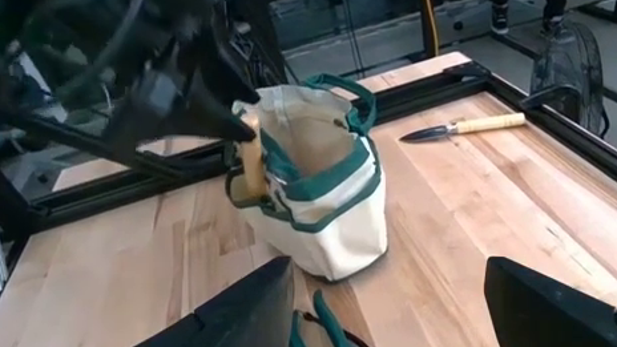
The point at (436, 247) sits 0.439 m from the camera.
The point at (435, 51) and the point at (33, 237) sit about 2.439 m from each other.
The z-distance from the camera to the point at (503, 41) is 2.849 m.
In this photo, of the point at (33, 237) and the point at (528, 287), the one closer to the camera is the point at (528, 287).
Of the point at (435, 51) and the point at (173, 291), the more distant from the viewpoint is the point at (435, 51).
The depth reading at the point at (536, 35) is 2.780 m.
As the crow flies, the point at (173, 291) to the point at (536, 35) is 3.038 m.
